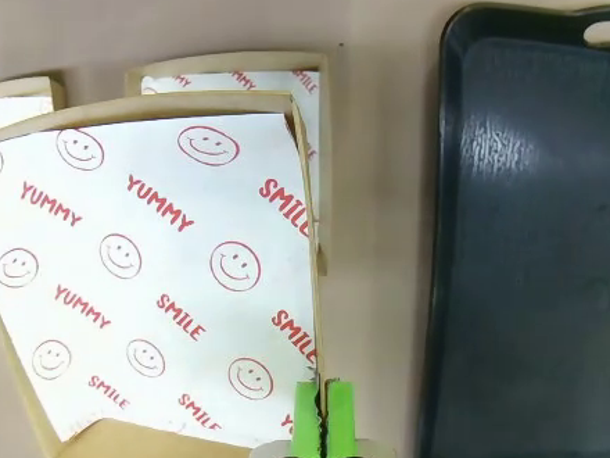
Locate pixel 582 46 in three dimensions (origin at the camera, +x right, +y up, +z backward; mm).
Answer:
(185, 128, -289)

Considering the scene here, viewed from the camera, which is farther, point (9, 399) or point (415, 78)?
point (9, 399)

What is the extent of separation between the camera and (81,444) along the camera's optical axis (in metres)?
0.189

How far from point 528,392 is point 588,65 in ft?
0.839

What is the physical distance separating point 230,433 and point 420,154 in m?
0.228

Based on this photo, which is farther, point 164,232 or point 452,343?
point 452,343

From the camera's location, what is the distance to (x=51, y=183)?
152 millimetres

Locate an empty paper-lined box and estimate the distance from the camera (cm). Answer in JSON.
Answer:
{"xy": [147, 265], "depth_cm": 15.4}

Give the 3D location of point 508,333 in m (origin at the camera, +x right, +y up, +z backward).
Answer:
(0.154, -0.077, -0.354)

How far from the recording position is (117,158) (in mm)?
144

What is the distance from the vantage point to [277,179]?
137 millimetres

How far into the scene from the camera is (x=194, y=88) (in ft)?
1.074

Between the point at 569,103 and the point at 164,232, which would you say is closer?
the point at 164,232

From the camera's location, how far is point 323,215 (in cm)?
34.6

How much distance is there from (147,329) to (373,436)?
298mm

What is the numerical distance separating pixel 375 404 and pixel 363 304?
0.092m

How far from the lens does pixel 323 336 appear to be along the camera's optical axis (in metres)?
0.378

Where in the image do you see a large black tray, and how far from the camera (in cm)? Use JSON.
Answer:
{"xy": [577, 251], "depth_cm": 33.0}

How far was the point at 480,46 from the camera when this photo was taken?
0.300m
